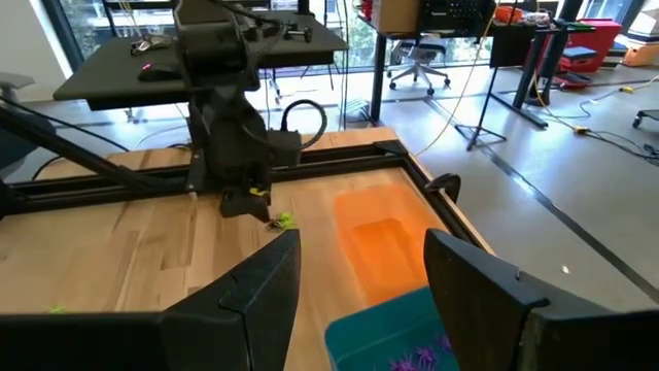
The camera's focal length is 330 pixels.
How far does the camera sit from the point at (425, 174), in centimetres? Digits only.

65.1

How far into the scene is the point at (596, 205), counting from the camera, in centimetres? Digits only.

198.3

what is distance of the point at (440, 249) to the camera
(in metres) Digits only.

0.093

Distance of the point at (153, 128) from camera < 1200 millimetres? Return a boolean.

False

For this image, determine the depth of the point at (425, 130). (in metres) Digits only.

2.729

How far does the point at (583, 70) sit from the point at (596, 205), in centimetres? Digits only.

258.8

